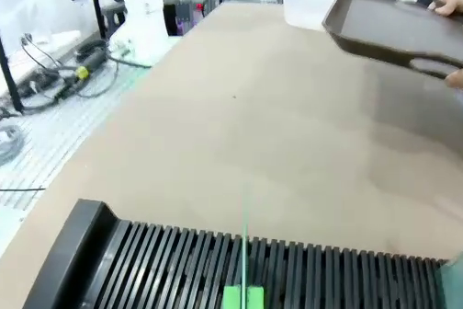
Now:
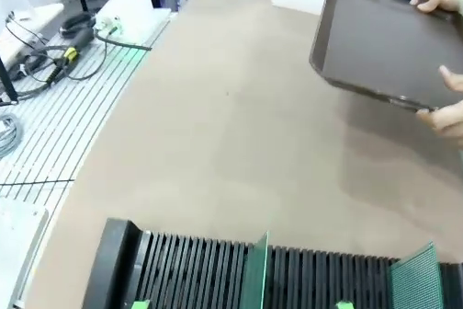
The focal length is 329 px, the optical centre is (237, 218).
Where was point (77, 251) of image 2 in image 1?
[44, 244]
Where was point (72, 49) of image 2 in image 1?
[83, 68]
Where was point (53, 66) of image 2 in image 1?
[63, 84]
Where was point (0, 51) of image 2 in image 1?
[11, 68]
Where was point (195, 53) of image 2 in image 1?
[204, 60]
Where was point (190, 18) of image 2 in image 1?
[202, 36]
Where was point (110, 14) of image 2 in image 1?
[123, 37]
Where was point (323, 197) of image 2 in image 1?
[349, 192]
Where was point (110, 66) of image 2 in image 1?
[120, 85]
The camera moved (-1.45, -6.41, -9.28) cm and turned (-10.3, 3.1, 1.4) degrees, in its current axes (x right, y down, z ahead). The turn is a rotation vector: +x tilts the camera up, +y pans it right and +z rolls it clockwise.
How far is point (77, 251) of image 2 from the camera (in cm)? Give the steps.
In image 1: (44, 244)
Lens distortion: too large to triangulate
Depth ≈ 39.0 cm
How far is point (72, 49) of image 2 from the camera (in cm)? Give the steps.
In image 1: (83, 68)
Lens distortion: too large to triangulate
Depth ≈ 78.4 cm
